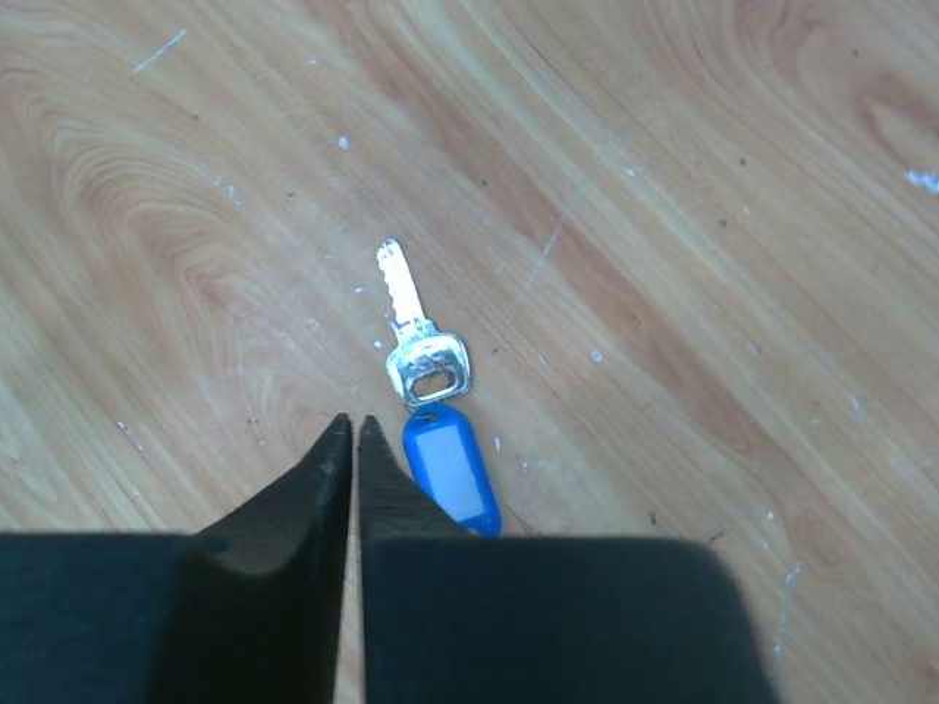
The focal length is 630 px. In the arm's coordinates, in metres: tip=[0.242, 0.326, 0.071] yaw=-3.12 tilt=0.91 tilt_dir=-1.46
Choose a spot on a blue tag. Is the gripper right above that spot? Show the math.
Blue tag: at (439, 439)
Going straight down, the gripper lands at: (382, 416)
Error right in the picture: about 0.019 m
Error up in the picture: about -0.005 m
Picture right, in the arm's axes = (cos(yaw), sin(yaw)) = (cos(-3.12), sin(-3.12)) = (-1.000, -0.022)
Picture up, in the arm's axes = (-sin(yaw), cos(yaw)) = (0.022, -1.000)
Move = error right * picture right + error up * picture up = 0.019 * (-1.000, -0.022) + (-0.005) * (0.022, -1.000) = (-0.019, 0.005) m
Goal = tip + move = (0.242, 0.326) + (-0.019, 0.005) = (0.223, 0.331) m
Length of the move = sqrt((-0.019)^2 + 0.005^2) = 0.01965 m
Lined up (within 0.02 m)? 0.01965 < 0.02, so yes
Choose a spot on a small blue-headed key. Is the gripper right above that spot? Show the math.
Small blue-headed key: at (426, 358)
Going straight down, the gripper lands at: (382, 416)
Error right in the picture: about 0.014 m
Error up in the picture: about 0.019 m
Picture right, in the arm's axes = (cos(yaw), sin(yaw)) = (cos(-3.12), sin(-3.12)) = (-1.000, -0.022)
Picture up, in the arm's axes = (-sin(yaw), cos(yaw)) = (0.022, -1.000)
Move = error right * picture right + error up * picture up = 0.014 * (-1.000, -0.022) + 0.019 * (0.022, -1.000) = (-0.014, -0.019) m
Goal = tip + move = (0.242, 0.326) + (-0.014, -0.019) = (0.228, 0.307) m
Length of the move = sqrt((-0.014)^2 + (-0.019)^2) = 0.024 m
Lined up (within 0.02 m)? 0.024 >= 0.02, so no
